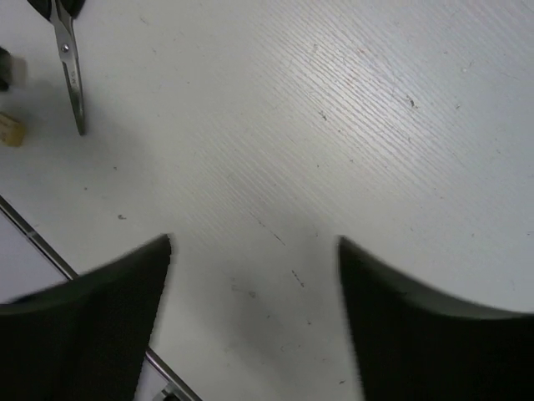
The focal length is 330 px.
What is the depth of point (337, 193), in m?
0.244
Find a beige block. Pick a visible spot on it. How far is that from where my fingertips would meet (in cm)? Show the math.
Where the fingertips would meet: pixel (253, 242), depth ≈ 14.9 cm
Beige block: pixel (10, 129), depth ≈ 27.8 cm
Ahead = object depth - fingertip depth = 27.8 - 14.9 = 12.9 cm
Right of the fingertips ≈ -21.5 cm
Down from the fingertips ≈ -8.2 cm
Straight-line distance = √(ahead² + right² + down²) = √(12.9² + (-21.5)² + (-8.2)²) = 26.4 cm
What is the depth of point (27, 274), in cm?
30.4
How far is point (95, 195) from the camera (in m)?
0.283
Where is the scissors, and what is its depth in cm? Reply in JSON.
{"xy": [71, 75], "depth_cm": 27.1}
